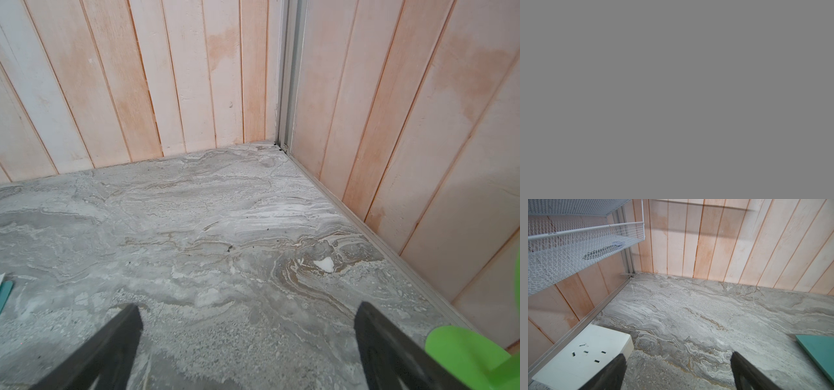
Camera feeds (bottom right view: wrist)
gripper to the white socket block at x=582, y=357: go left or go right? Left.
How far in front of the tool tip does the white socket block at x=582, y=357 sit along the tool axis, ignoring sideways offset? 42mm.
